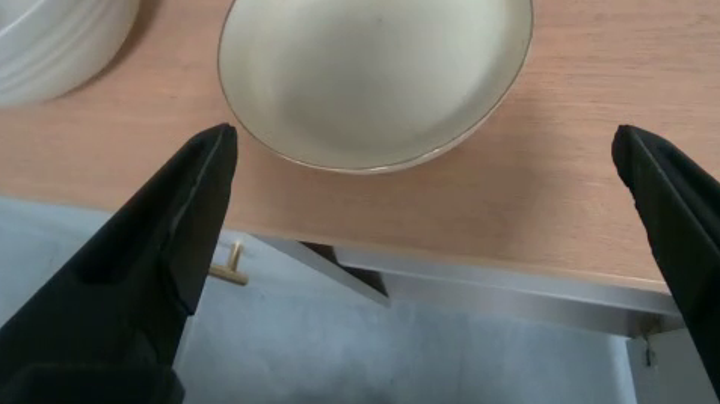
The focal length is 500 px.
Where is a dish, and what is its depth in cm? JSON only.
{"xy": [376, 38], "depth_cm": 24.8}
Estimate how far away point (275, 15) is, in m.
0.257
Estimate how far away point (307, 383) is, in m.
0.910
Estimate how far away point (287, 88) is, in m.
0.245
